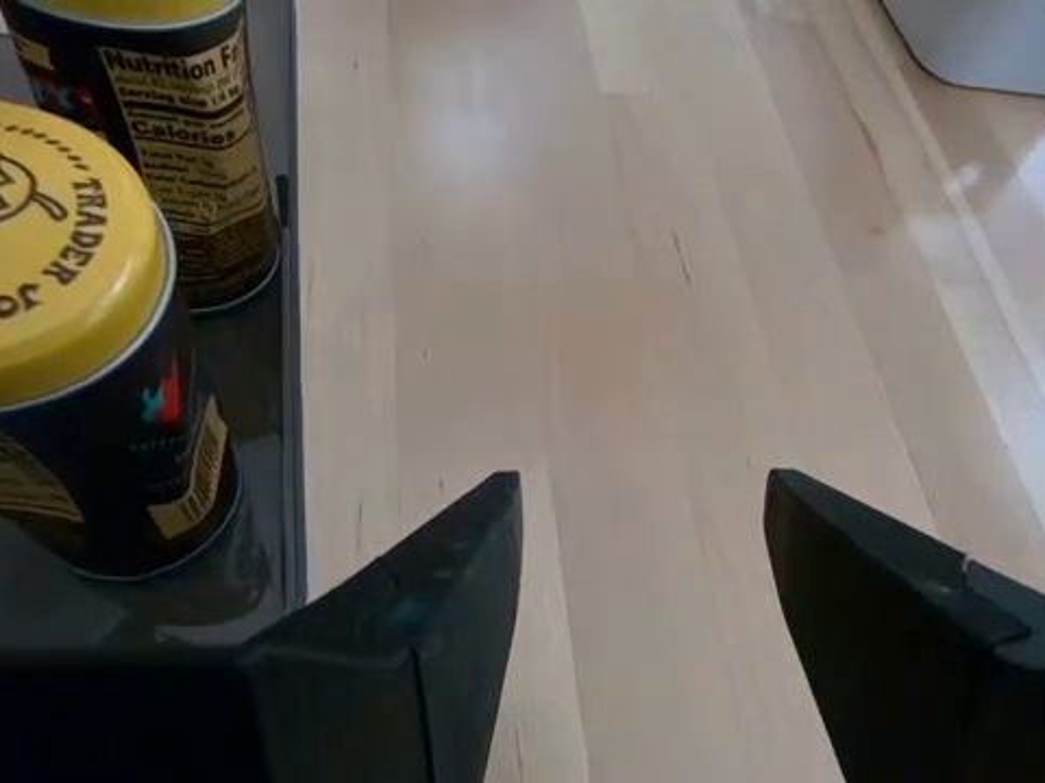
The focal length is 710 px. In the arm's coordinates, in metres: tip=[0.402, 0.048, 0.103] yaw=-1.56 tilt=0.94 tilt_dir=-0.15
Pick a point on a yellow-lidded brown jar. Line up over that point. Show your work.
Yellow-lidded brown jar: pixel (42, 390)
Where the gripper would land: (523, 654)
Error right in the image ≈ -0.086 m
Error up in the image ≈ 0.008 m
Image right, in the arm's axes = (cos(yaw), sin(yaw)) = (cos(-1.56), sin(-1.56)) = (0.011, -1.000)
Image up, in the arm's axes = (-sin(yaw), cos(yaw)) = (1.000, 0.011)
Move = error right · image right + error up · image up = -0.086 · (0.011, -1.000) + 0.008 · (1.000, 0.011) = (0.007, 0.086) m
New position = tip + move = (0.402, 0.048) + (0.007, 0.086) = (0.409, 0.134) m
Length of the move = √(0.007² + 0.086²) = 0.086 m
Lined up to begin with (within 0.02 m)? 0.086 ≥ 0.02, so no
